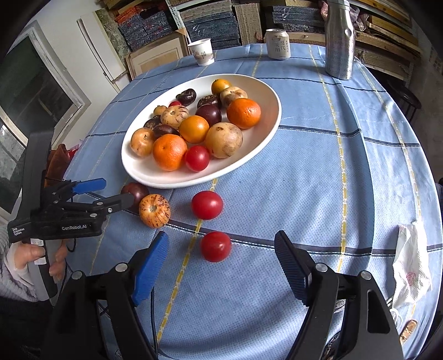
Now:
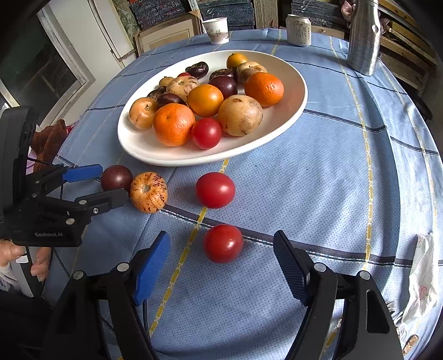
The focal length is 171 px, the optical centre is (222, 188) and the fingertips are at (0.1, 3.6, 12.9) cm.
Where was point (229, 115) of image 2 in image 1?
[214, 142]
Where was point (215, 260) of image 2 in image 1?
[211, 261]
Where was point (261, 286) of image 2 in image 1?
[250, 280]
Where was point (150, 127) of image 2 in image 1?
[149, 154]
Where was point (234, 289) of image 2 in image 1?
[228, 283]
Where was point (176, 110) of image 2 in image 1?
[170, 141]
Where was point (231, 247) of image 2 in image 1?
[222, 249]
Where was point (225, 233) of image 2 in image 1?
[217, 238]
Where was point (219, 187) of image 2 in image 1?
[210, 202]
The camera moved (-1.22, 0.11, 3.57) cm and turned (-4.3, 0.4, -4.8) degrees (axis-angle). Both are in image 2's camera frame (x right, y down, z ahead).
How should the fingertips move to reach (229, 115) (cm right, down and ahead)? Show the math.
Same point in image 1: (214, 142)
Lens distortion: small
Without the rotation = (214, 142) rotated by (4.3, -0.4, 4.8) degrees = (217, 127)
Disparity in x = 217 - 229 = -12 px
Pixels from centre = 217 - 222 = -5 px
Depth = (focal length · move right - pixels from centre · move ahead) / disparity = (171 · (-1.22) - (-5) · 3.57) / (-12) = (-208.62 - (-17.85)) / (-12) = -190.77 / (-12) = 15.9 cm
Right of the camera ≈ 0.7 cm
Down from the camera ≈ -7.3 cm
From the fingertips = (right, down, depth) - fingertips = (0.7, -7.3, 15.9) - (0.1, 3.6, 12.9) = (0.6, -10.9, 3.0) cm
Is that point where the fingertips would close? no
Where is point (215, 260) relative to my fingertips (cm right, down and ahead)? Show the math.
Same point in image 1: (211, 261)
Lens distortion: too large to triangulate
Depth ≈ 11.6 cm
Right of the camera ≈ -0.5 cm
Down from the camera ≈ 5.2 cm
From the fingertips = (right, down, depth) - fingertips = (-0.5, 5.2, 11.6) - (0.1, 3.6, 12.9) = (-0.6, 1.6, -1.3) cm
Is that point where the fingertips would close? maybe
